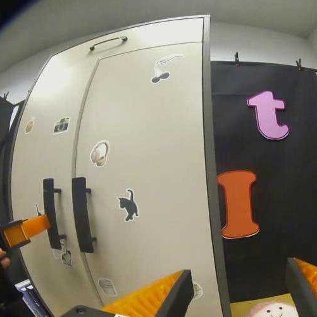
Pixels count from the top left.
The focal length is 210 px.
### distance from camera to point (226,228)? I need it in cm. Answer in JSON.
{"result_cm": 74}

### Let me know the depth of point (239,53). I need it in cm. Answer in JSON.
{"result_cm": 107}

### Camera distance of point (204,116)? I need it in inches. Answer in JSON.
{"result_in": 13}

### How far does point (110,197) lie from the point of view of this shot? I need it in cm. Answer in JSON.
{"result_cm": 33}

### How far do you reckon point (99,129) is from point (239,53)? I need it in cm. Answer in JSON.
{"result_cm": 116}

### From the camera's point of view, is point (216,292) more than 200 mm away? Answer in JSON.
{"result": true}

